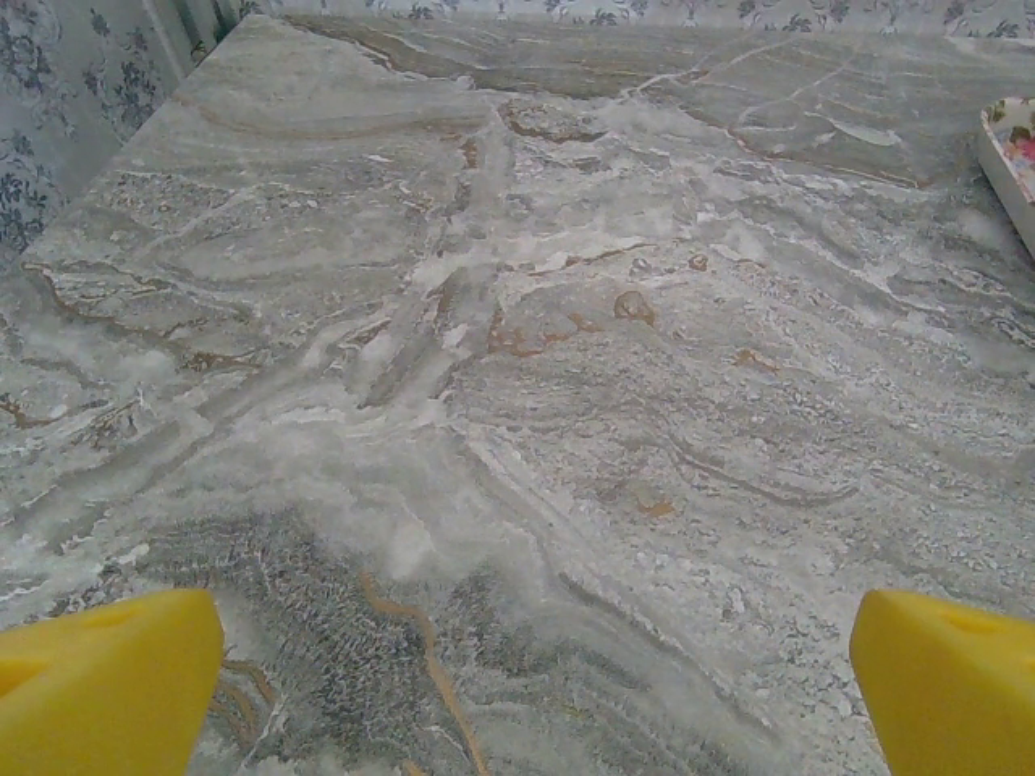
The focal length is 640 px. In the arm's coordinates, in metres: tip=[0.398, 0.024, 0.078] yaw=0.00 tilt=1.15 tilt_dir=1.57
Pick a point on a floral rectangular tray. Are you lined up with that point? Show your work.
Floral rectangular tray: pixel (1008, 122)
Where the gripper would land if lowered vertically: (538, 725)
Offset right in the image ≈ 0.198 m
Offset up in the image ≈ 0.220 m
Image right, in the arm's axes = (cos(yaw), sin(yaw)) = (cos(0.00), sin(0.00)) = (1.000, 0.000)
Image up, in the arm's axes = (-sin(yaw), cos(yaw)) = (0.000, 1.000)
Move = offset right · image right + offset up · image up = 0.198 · (1.000, 0.000) + 0.220 · (0.000, 1.000) = (0.198, 0.220) m
Target = tip + move = (0.398, 0.024) + (0.198, 0.220) = (0.596, 0.244) m
Length of the move = √(0.198² + 0.220²) = 0.296 m
Lined up (within 0.02 m)? 0.296 ≥ 0.02, so no
